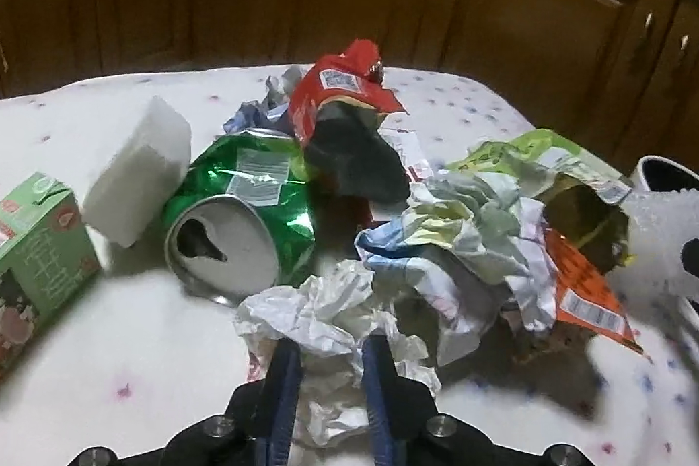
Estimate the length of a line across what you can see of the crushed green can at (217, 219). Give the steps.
True span: about 6.4 cm
Edge pixels: (162, 225), (310, 209)
Span in pixels = sqrt((310 - 162)^2 + (225 - 209)^2) = 149 px
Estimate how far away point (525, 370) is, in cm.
16.8
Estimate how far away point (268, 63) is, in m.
1.14
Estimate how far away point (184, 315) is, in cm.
16.9
